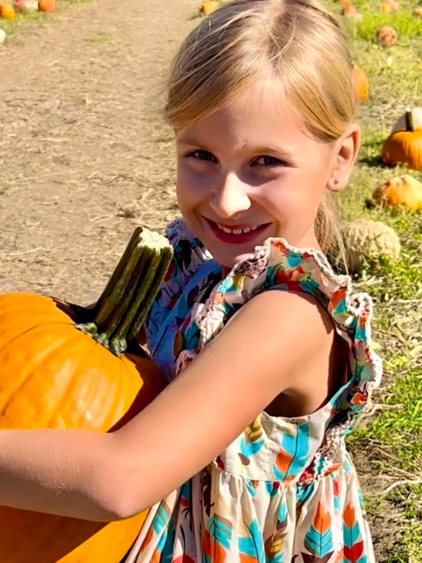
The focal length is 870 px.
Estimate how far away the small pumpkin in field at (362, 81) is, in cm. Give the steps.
Endpoints: (358, 65), (362, 102)
Physical span ≈ 32.1 cm
Apparent span = √((362 - 358)² + (102 - 65)²) = 37 px
Depth = focal length × physical span / apparent span = 870 × 32.1 / 37 = 754.8 cm
